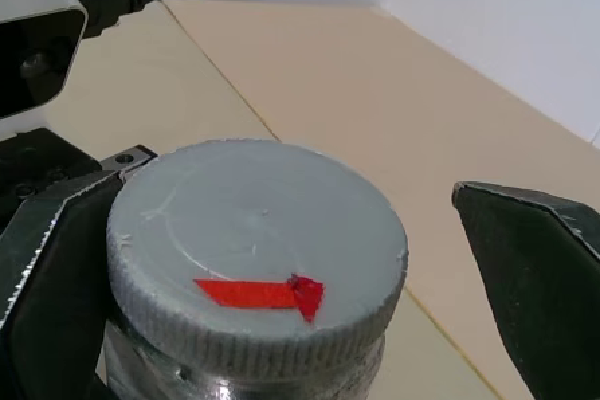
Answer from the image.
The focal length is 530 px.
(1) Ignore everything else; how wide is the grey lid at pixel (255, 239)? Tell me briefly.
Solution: 0.045 m or so.
